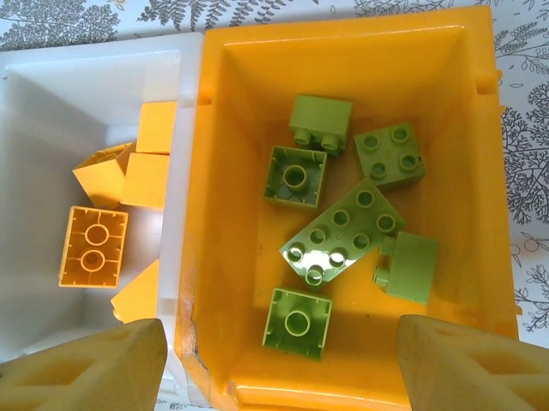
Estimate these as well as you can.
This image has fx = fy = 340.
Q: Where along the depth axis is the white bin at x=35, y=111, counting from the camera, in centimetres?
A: The depth is 18.9 cm.
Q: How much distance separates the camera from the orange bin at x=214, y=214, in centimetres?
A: The depth is 14.5 cm.
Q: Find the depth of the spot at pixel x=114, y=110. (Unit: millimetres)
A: Somewhere near 216 mm.
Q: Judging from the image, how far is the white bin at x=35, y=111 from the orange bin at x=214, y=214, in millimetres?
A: Estimated: 133 mm.
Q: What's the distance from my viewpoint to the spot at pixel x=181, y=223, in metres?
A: The camera is 0.139 m from the spot at pixel x=181, y=223.
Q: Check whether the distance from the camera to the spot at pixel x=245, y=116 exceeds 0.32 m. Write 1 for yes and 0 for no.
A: 0
